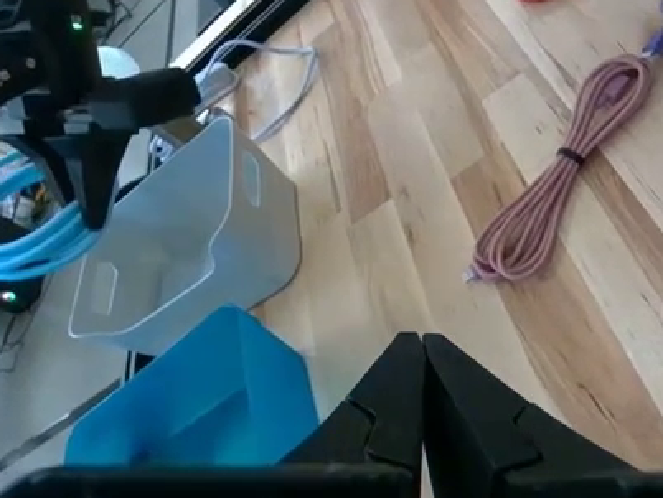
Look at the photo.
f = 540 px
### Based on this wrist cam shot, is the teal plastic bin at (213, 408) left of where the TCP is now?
yes

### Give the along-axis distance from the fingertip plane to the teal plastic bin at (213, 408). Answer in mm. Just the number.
256

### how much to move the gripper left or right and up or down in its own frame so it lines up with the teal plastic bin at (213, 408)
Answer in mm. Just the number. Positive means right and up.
-140, -184

